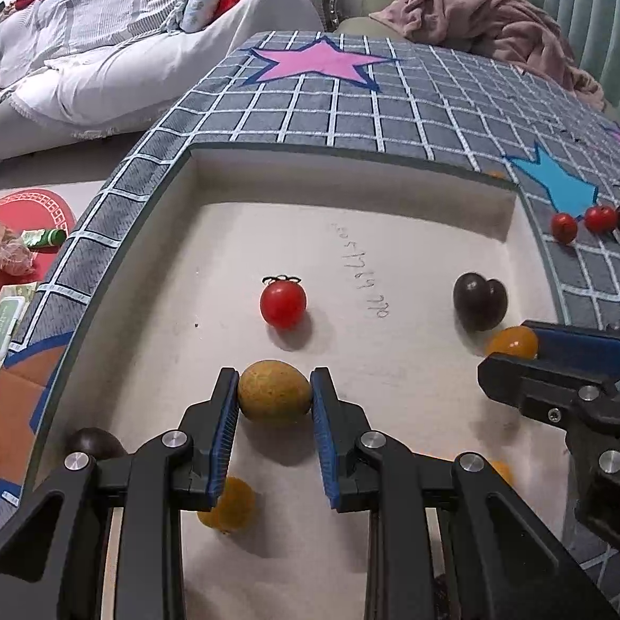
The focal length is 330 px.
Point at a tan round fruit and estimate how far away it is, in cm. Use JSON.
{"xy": [275, 393], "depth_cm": 10.3}
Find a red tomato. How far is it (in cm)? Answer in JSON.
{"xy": [282, 304], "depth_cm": 13.5}
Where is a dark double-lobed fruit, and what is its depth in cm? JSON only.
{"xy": [481, 300], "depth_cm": 12.3}
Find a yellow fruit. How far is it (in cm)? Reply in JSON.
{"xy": [231, 506], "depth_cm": 9.3}
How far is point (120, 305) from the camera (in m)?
0.143
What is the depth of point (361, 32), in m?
0.604
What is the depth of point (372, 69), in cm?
32.0
